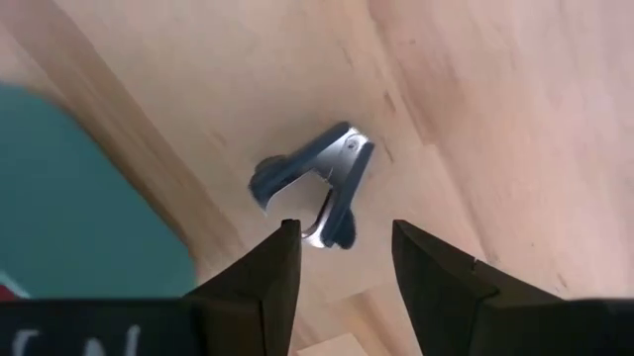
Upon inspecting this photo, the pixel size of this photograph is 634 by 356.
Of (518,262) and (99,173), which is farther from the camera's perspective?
(518,262)

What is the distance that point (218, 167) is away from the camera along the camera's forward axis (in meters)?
0.161

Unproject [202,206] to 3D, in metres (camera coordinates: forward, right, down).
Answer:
(0.170, -0.062, 0.013)

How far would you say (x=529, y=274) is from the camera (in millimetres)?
178

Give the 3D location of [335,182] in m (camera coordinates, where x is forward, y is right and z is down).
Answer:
(0.144, 0.007, 0.001)

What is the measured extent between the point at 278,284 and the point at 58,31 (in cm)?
15.4

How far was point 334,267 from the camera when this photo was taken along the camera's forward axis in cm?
18.2

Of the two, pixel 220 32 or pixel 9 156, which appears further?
pixel 220 32

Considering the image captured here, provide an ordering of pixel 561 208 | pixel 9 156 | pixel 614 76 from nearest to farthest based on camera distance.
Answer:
pixel 9 156
pixel 614 76
pixel 561 208

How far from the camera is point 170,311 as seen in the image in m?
0.035

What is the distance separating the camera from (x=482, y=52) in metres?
0.134

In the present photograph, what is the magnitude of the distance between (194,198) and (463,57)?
14.5 cm

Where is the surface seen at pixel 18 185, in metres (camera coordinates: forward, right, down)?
(0.108, -0.102, 0.001)

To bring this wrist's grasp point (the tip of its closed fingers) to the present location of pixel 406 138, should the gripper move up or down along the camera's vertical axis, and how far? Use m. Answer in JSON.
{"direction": "up", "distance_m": 0.039}

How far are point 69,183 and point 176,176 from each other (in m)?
0.046

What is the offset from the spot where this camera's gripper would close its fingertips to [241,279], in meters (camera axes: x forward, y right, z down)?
(-0.044, -0.026, 0.001)

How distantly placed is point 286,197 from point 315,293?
0.214ft

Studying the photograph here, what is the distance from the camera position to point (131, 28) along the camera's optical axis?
0.450 ft

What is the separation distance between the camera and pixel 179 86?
0.146 m

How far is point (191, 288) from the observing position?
0.532 feet

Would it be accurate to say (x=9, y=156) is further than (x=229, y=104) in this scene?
No

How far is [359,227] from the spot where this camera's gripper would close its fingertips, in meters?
0.062

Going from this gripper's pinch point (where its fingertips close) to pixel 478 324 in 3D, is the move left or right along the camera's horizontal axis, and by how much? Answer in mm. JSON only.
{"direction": "right", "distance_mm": 19}

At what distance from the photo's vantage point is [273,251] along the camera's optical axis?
0.261 ft

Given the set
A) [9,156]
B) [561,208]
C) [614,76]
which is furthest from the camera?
[561,208]

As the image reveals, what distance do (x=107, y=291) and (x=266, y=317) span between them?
3.41 inches

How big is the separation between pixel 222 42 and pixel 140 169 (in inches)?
3.07
